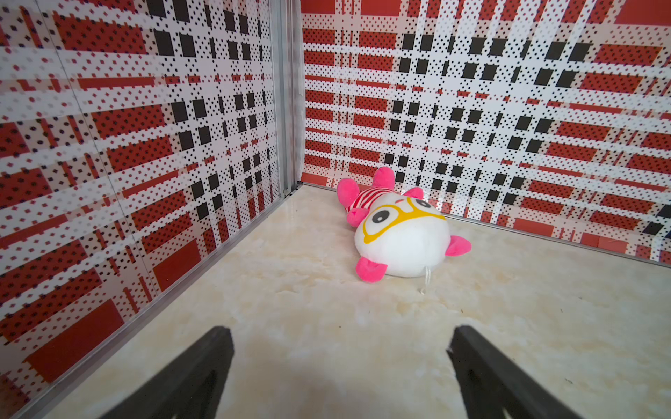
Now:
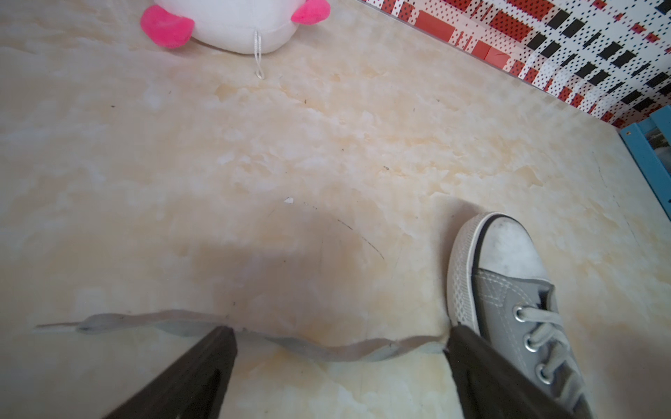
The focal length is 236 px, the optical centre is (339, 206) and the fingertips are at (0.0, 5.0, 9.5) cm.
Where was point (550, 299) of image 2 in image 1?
out of view
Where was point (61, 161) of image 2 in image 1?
[319, 375]
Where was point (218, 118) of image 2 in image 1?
[405, 331]
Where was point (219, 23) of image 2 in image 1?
[403, 264]
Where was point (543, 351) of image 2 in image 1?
out of view
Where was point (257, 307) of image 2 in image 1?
out of view
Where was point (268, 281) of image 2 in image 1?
out of view
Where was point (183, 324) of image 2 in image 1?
out of view
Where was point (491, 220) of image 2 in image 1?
out of view
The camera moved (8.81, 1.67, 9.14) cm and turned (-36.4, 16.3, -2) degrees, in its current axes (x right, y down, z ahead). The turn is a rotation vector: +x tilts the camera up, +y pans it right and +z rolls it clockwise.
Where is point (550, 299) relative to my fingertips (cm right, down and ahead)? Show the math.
In image 1: out of view, so can't triangulate
Depth by eye ≈ 16.9 cm
Right of the camera ≈ 15.2 cm
Down from the camera ≈ 6.2 cm
Offset = (right, down, depth) - fingertips = (15.2, 6.2, 16.9) - (0.0, 5.0, 9.5) = (15.2, 1.2, 7.4) cm
Would closing now pinch that exact spot? no
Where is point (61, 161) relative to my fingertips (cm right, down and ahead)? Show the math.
In image 1: (319, 375)
Lens distortion: small
Corrected for the turn = (319, 375) rotated by (36.4, -16.3, 2) degrees = (254, 204)
Shift in x = 254 - 61 = 193 px
Pixels from centre = 254 - 339 = -85 px
Depth = (focal length · move right - pixels from centre · move ahead) / shift = (236 · 8.81 - (-85) · 9.14) / 193 = (2079.16 - (-776.9)) / 193 = 2856.06 / 193 = 14.8 cm
Right of the camera = (x - centre x) · depth / focal length = (61 - 339) · 14.8 / 236 = -17.4 cm
Down from the camera = (y - centre y) · depth / focal length = (161 - 206) · 14.8 / 236 = -2.8 cm
Offset = (right, down, depth) - fingertips = (-17.4, -2.8, 14.8) - (0.0, 5.0, 9.5) = (-17.4, -7.8, 5.3) cm
Would closing now pinch that exact spot? no
